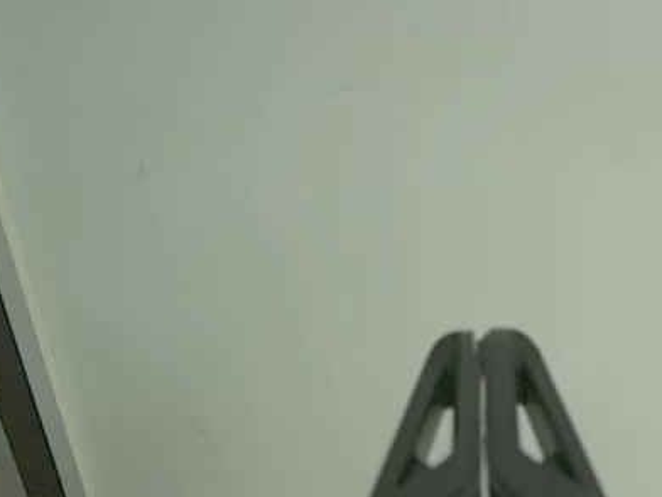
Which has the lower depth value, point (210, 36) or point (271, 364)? I'd say point (210, 36).
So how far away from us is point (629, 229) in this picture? Approximately 68.4 centimeters.
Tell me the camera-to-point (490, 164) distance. The camera is 68.3 centimeters from point (490, 164).
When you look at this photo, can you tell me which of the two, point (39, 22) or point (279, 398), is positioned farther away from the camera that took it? I think point (279, 398).
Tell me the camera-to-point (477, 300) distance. 74.4 centimeters or so.
